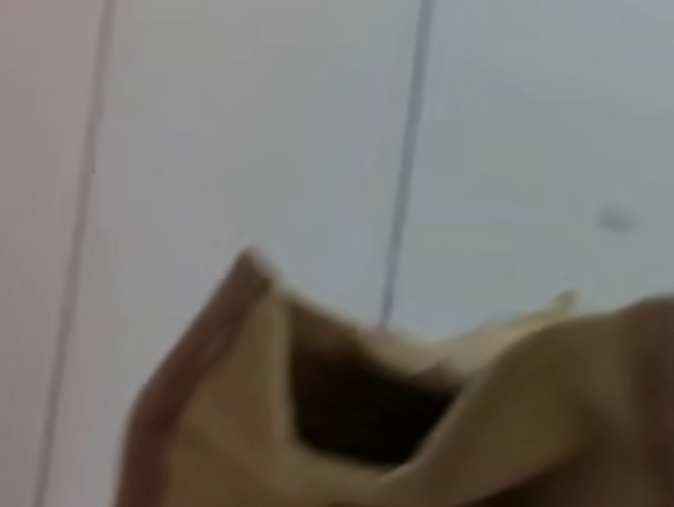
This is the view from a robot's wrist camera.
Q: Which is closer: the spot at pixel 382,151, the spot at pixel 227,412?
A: The spot at pixel 227,412, by the look of it.
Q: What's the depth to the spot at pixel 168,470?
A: Close to 247 millimetres.
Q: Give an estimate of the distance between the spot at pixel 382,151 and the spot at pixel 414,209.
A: Close to 65 millimetres.
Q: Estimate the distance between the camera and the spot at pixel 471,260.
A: I'd say 893 millimetres.
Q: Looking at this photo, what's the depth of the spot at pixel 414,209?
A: The spot at pixel 414,209 sits about 921 millimetres away.
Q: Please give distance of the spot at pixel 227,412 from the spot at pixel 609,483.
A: Just about 90 millimetres.
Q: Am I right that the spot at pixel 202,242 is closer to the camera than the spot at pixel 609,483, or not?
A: Nope.
